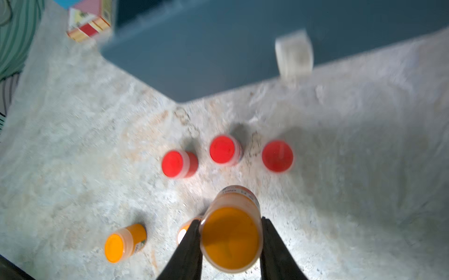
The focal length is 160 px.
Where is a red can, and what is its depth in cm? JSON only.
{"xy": [180, 161], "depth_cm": 17.9}
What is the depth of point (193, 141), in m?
0.217
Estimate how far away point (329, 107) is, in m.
0.175
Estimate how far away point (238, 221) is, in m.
0.071
